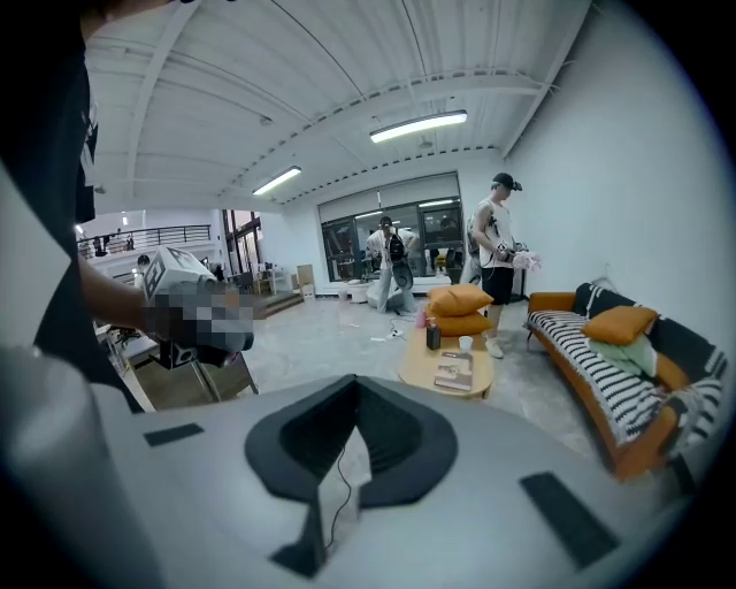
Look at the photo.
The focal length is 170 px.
Q1. How far does the camera sit from the spot at (515, 323)? Roughly is fine.
A1. It's 1.8 m away.

Q2. How far does the camera sit from the spot at (355, 255)? Roughly is fine.
A2. It's 4.3 m away.

Q3. How far does the camera sit from the spot at (334, 219)? Roughly is fine.
A3. It's 4.3 m away.

Q4. How far does the camera sit from the spot at (257, 392)? Roughly is fine.
A4. It's 1.3 m away.

